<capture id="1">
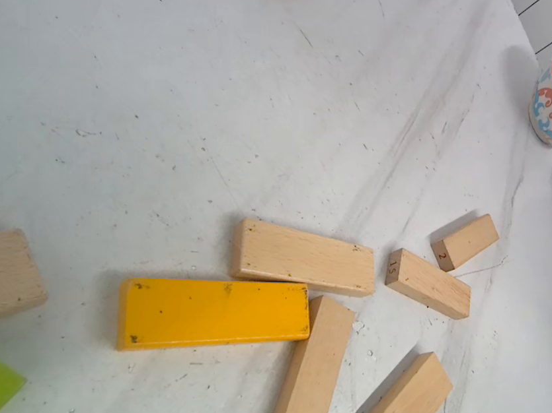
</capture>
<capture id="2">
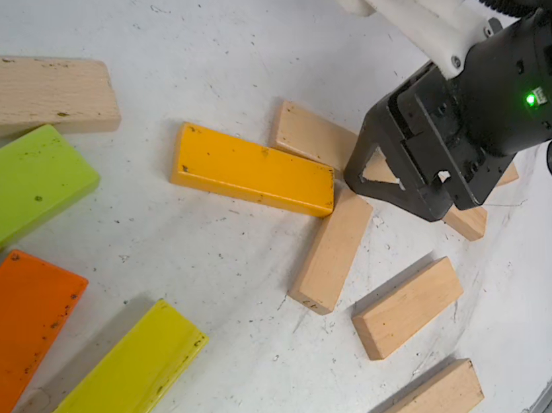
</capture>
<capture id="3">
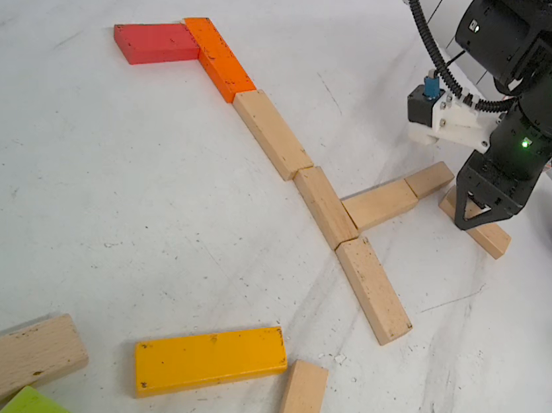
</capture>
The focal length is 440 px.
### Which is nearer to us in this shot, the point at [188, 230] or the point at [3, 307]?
The point at [3, 307].

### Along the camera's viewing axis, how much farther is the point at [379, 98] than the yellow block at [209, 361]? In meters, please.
About 0.237 m.

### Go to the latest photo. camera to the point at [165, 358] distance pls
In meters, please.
About 0.294 m.

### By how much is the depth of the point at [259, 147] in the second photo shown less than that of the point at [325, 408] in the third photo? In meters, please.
0.046 m.

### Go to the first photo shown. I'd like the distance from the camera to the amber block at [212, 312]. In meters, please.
About 0.232 m.

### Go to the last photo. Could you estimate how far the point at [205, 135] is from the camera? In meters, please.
About 0.418 m.

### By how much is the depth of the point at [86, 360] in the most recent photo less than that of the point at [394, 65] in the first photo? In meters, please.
0.095 m.

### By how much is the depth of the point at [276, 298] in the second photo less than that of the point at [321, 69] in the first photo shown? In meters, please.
0.075 m.

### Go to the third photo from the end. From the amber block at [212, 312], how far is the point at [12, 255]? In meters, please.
About 0.080 m.

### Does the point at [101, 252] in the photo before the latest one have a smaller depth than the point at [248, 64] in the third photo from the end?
Yep.

